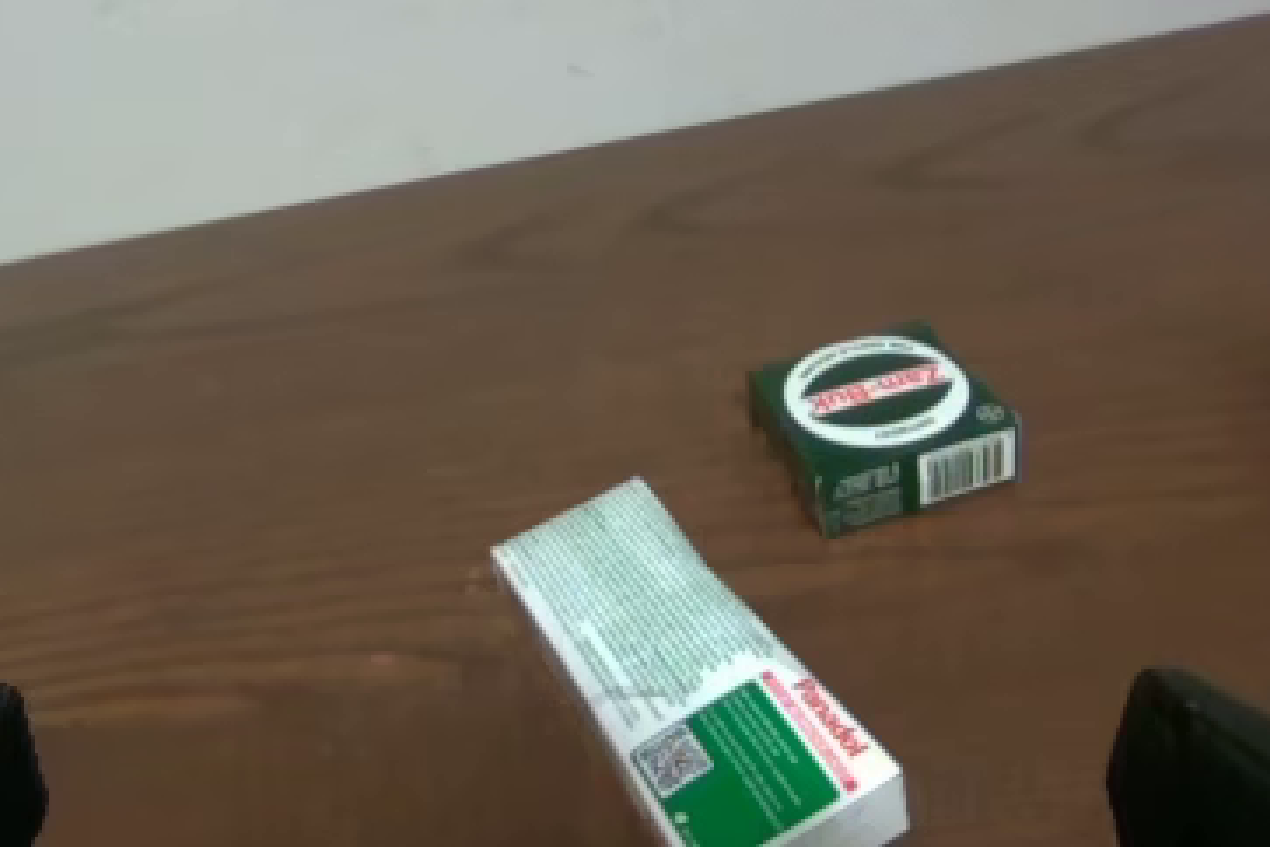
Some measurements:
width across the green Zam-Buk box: 64 millimetres
